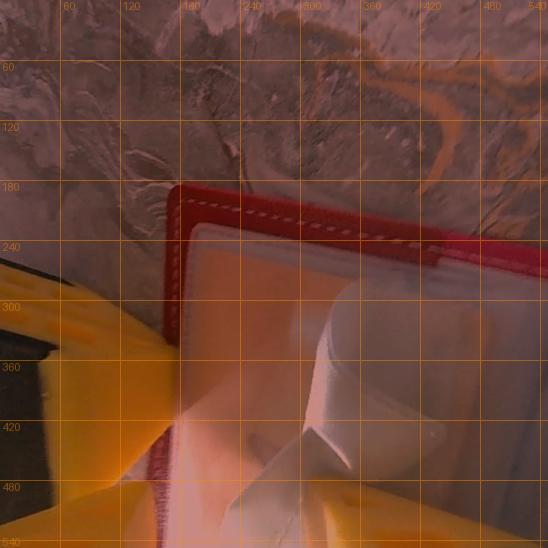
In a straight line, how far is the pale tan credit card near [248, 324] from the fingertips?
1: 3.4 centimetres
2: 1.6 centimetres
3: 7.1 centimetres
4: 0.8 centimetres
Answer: 1
